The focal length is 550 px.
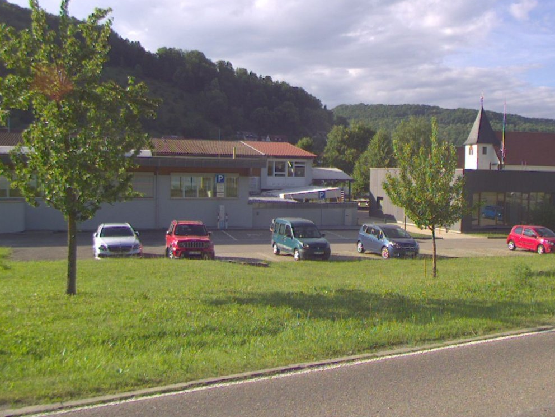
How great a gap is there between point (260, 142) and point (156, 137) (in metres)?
11.7

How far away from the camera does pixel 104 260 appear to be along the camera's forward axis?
1737 centimetres

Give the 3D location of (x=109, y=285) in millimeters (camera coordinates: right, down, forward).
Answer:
(-3682, 1616, 12223)

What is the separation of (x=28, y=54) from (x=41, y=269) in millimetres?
6776

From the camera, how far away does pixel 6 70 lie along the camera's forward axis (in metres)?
11.4

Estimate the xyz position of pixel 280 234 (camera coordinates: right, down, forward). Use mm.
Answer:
(117, 1223, 26791)

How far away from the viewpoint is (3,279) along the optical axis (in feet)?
44.7

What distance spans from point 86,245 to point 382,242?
14.6 metres

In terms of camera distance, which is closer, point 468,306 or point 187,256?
point 468,306

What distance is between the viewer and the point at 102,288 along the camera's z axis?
38.4ft

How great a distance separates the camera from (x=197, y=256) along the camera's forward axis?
20.0 meters

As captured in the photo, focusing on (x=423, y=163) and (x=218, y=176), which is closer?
(x=423, y=163)

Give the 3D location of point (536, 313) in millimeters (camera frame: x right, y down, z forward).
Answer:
(3589, 1389, 7559)

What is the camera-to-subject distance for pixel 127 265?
53.3 feet

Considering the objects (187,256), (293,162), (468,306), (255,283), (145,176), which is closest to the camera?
(468,306)

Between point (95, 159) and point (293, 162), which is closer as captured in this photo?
point (95, 159)

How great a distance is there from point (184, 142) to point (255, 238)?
94.2 feet

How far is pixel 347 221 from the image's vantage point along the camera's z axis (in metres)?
43.2

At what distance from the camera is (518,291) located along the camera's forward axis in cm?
1119

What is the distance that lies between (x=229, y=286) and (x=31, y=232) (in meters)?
24.0

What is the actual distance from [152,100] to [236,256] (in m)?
11.3

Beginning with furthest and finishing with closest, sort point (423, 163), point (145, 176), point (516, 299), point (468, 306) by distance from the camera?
point (145, 176)
point (423, 163)
point (516, 299)
point (468, 306)

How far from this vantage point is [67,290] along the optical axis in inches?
431
